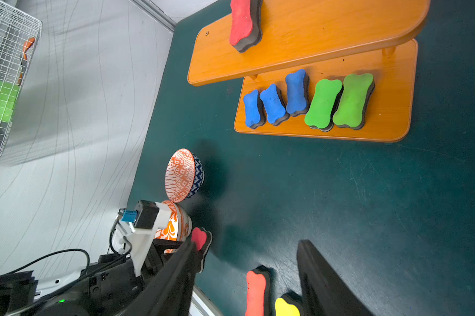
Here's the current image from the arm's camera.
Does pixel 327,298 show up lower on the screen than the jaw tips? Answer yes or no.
Yes.
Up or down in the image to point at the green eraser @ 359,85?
Up, in its own frame.
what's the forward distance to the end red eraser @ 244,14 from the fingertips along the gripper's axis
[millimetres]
Around 202 mm to go.
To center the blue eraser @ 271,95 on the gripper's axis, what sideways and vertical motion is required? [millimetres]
Translate 52 mm right and 24 mm up.
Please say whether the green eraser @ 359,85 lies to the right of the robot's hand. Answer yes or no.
Yes.
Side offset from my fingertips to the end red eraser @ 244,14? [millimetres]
1 mm left, roughly.
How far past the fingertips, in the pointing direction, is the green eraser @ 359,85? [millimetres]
Around 203 mm forward.
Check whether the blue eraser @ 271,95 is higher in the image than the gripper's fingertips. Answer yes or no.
Yes.
